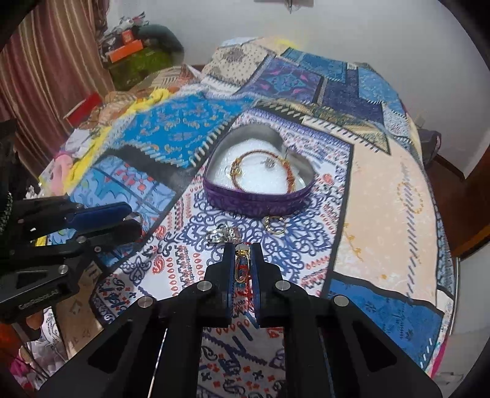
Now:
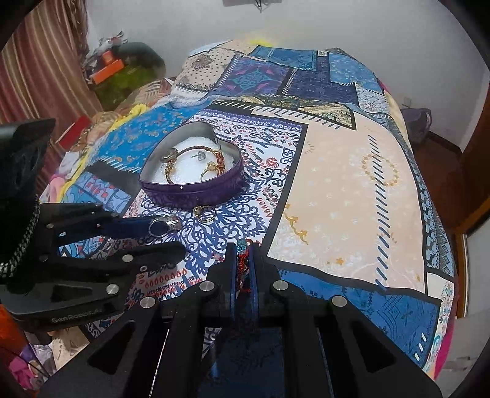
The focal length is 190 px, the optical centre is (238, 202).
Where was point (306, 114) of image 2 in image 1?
[351, 133]
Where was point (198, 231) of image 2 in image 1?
[270, 244]
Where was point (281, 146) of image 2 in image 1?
[335, 164]
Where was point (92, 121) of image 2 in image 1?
[105, 99]
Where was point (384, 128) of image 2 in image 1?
[409, 155]
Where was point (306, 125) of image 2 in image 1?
[353, 145]
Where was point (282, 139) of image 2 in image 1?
[335, 156]
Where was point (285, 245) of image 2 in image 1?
[346, 261]
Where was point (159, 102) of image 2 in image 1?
[185, 90]
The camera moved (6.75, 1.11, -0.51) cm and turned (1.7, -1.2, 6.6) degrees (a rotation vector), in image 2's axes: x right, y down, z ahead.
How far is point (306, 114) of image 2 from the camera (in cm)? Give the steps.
Same point in image 1: (351, 133)
Lens distortion: too large to triangulate
Depth by eye ~ 25.0 cm
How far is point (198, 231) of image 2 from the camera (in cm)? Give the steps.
Same point in image 1: (270, 244)
Lens distortion: small
Without the rotation = (270, 244) rotated by (-1.7, 1.2, -6.6) degrees = (279, 246)
Disparity in x = 279 - 198 = 81 px
Pixels from centre = 279 - 238 = 41 px
Depth = (focal length * move right - pixels from centre * move ahead) / disparity = (190 * 6.75 - 41 * (-0.51)) / 81 = (1282.5 - (-20.91)) / 81 = 1303.41 / 81 = 16.1 cm
